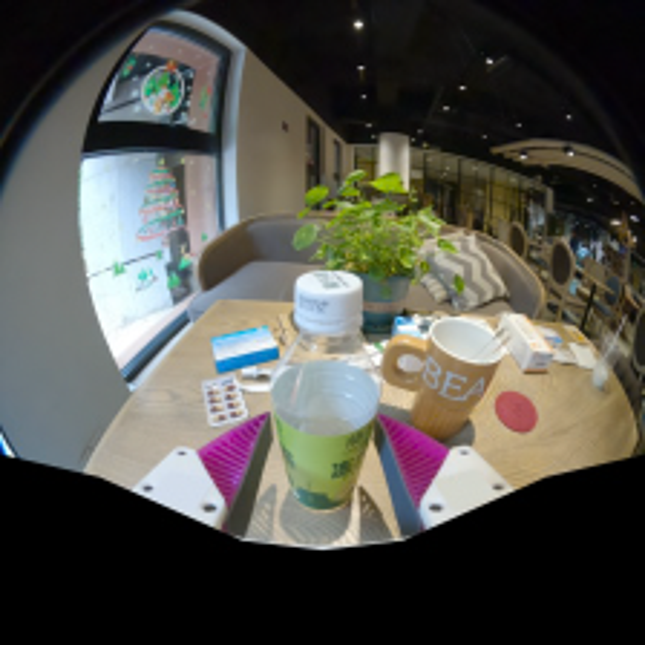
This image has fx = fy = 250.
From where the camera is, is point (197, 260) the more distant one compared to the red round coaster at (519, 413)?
yes
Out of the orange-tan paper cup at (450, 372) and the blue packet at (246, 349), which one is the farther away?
blue packet
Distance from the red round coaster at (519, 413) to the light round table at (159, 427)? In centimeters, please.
52.7
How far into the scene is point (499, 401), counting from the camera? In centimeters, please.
30.7
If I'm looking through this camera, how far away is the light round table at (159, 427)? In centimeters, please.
26.4
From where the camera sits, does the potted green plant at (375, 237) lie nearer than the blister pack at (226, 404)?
no
